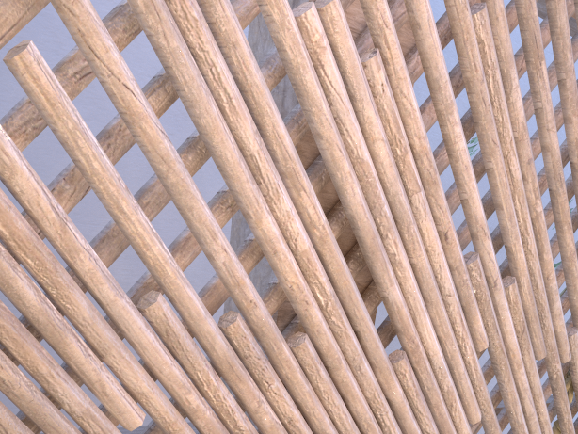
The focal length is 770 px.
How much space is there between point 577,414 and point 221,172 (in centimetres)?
393

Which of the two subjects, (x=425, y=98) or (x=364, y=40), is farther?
(x=425, y=98)

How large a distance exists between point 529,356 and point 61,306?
1071mm

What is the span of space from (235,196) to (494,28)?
567 millimetres

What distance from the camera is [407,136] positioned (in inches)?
52.9

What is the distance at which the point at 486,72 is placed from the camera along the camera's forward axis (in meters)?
1.45

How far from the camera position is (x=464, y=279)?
1.47m

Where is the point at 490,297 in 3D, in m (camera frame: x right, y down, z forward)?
(0.38, 0.14, 1.55)

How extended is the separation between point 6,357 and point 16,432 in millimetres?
85

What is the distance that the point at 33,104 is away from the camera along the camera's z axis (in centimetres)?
94

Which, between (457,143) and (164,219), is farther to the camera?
(164,219)

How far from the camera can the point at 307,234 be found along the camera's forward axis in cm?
120

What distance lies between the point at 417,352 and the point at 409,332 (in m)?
0.05

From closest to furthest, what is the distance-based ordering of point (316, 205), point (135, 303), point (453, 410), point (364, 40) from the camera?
point (135, 303) < point (316, 205) < point (364, 40) < point (453, 410)

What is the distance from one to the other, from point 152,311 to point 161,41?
0.28 meters

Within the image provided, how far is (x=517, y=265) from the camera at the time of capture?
1.59 meters

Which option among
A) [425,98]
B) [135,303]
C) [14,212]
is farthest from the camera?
[425,98]

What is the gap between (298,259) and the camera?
3.93 ft

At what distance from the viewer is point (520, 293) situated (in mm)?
1630

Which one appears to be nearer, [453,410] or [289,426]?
[289,426]

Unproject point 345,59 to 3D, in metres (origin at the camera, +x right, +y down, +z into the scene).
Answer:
(0.08, -0.19, 1.22)

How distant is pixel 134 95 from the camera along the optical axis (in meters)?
0.99

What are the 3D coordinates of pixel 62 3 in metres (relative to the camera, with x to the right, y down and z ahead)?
(-0.22, -0.19, 0.94)
